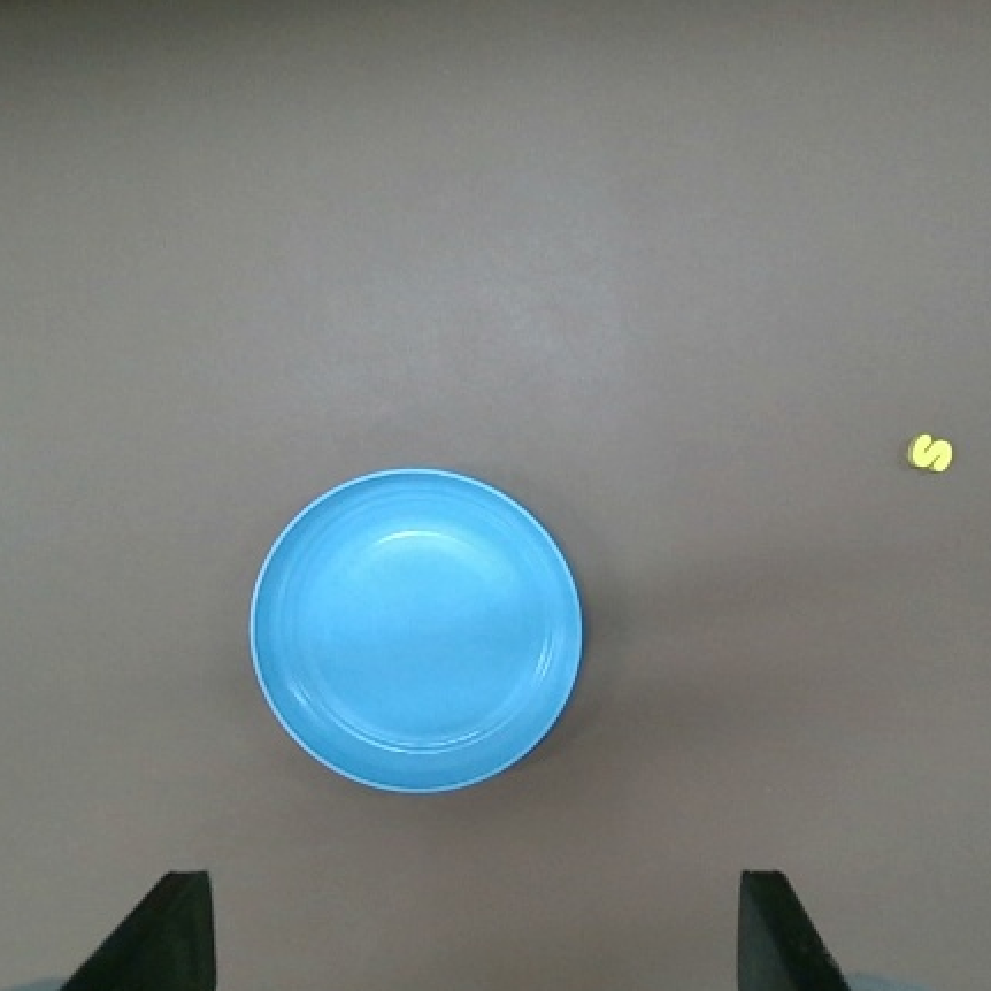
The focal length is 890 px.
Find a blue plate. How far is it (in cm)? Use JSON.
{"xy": [417, 628], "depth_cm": 54.9}
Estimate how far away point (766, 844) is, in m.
0.577
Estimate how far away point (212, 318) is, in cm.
53.2
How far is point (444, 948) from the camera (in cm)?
58.1
